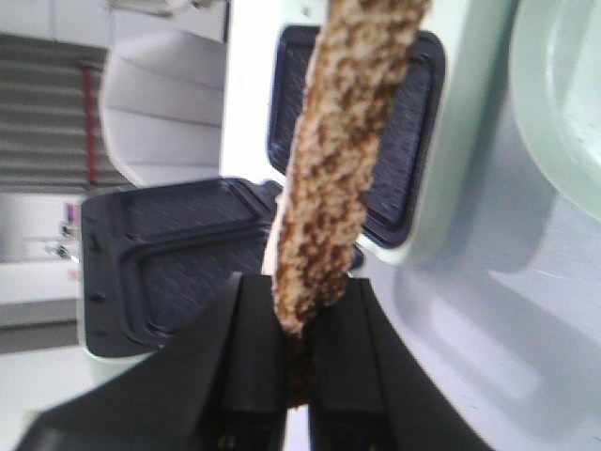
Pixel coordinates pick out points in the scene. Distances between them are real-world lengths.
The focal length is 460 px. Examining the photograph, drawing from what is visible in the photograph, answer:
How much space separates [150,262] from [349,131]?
0.896 feet

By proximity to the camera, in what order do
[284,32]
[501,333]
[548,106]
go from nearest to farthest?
[548,106] < [501,333] < [284,32]

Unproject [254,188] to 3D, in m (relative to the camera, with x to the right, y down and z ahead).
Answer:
(-0.048, -0.016, 0.462)

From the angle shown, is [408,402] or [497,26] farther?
[497,26]

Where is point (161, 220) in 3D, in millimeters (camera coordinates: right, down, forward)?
(-120, 13, 394)

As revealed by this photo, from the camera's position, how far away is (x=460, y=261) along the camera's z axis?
0.330m

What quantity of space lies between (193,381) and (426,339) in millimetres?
322

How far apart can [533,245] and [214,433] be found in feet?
0.845

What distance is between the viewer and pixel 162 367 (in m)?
0.074

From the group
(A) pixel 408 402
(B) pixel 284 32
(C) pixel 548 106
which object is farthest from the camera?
(B) pixel 284 32

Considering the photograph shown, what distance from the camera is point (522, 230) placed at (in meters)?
0.285

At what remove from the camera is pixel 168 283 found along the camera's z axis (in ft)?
0.995

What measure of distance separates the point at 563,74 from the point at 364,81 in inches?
9.08

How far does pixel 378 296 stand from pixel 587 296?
191 millimetres

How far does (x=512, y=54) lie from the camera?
0.263 meters

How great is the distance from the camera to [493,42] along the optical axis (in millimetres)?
264

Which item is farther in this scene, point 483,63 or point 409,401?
point 483,63

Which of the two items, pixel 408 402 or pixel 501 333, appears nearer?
pixel 408 402

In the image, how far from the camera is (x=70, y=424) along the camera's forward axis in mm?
60

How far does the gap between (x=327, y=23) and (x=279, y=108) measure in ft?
1.347

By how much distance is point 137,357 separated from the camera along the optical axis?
235 millimetres

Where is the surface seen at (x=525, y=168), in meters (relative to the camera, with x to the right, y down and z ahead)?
(0.137, -0.022, 0.283)

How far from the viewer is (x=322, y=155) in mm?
80
